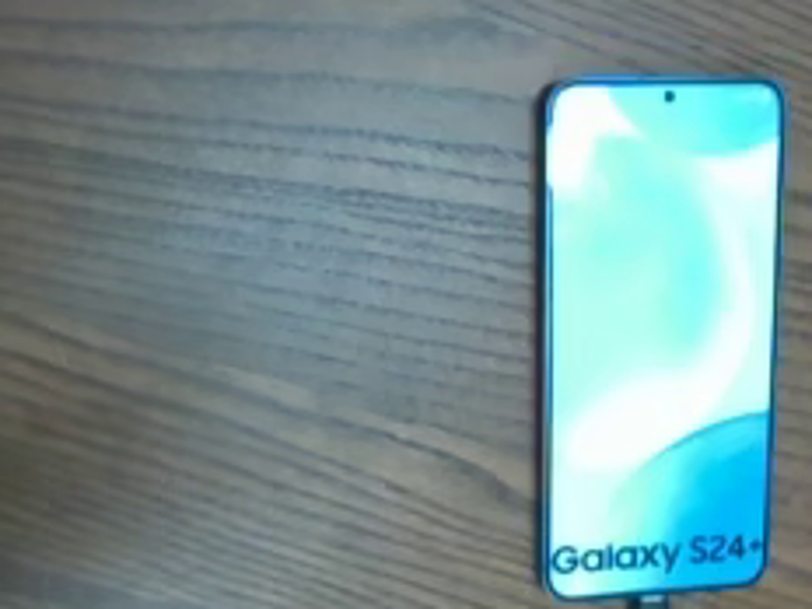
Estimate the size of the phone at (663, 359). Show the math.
Actual span ≈ 15.6 cm
Endpoints: (663, 78), (663, 593)
Apparent span = 593 - 78 = 515 px
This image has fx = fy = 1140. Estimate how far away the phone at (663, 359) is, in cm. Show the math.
Depth = focal length * actual span / apparent span = 1140 * 15.6 / 515 = 34.5 cm
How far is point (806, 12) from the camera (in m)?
0.344
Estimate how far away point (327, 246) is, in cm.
33.3
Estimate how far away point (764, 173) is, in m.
0.341
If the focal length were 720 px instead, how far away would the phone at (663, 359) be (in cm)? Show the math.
Depth = focal length * actual span / apparent span = 720 * 15.6 / 515 = 21.8 cm
